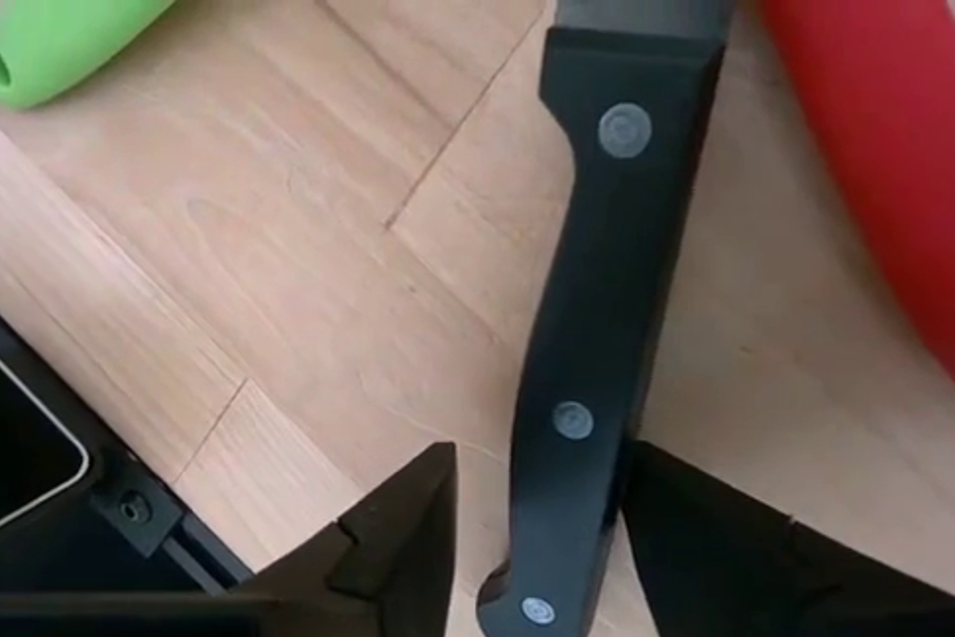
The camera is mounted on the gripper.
If the robot visits the black-handled knife located at (635,50) first and then the green spatula located at (54,38), which way does it travel between them, right or left?
left
If the camera swivels sideways, in which direction, left or right, does the black-handled knife located at (635,50) get centred before it is lost?
right
To centre the green spatula located at (54,38), which direction would be counterproductive to pan, right or left?
right
